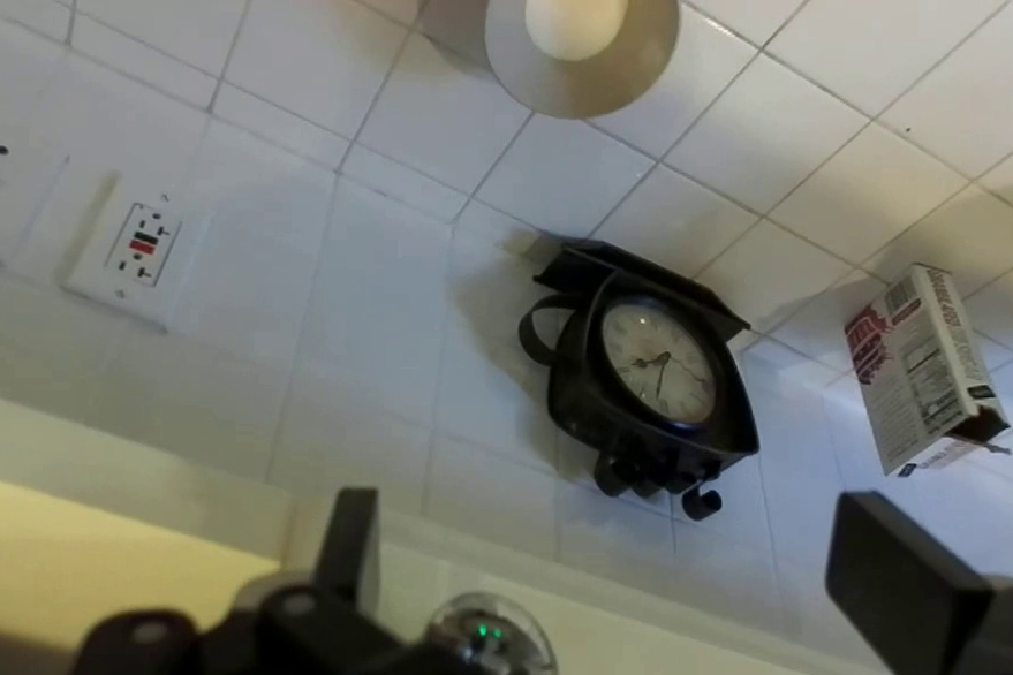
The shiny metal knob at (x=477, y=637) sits 6.8 in from the camera.
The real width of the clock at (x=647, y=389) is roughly 8.6 in.
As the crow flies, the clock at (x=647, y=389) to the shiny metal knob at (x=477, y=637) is 21.1 in.
